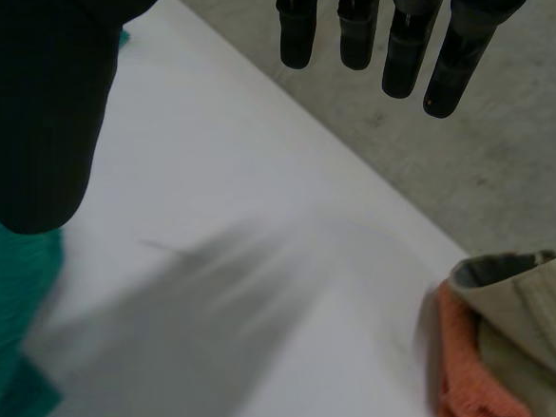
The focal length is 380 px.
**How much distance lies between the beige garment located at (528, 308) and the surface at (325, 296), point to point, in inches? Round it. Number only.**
6

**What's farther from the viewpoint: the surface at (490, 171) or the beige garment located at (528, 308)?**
surface at (490, 171)

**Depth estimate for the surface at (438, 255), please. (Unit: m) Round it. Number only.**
0.55

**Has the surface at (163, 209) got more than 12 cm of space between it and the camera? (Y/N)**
Y.

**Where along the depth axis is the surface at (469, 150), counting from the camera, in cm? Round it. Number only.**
61

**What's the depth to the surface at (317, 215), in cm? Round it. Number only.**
42

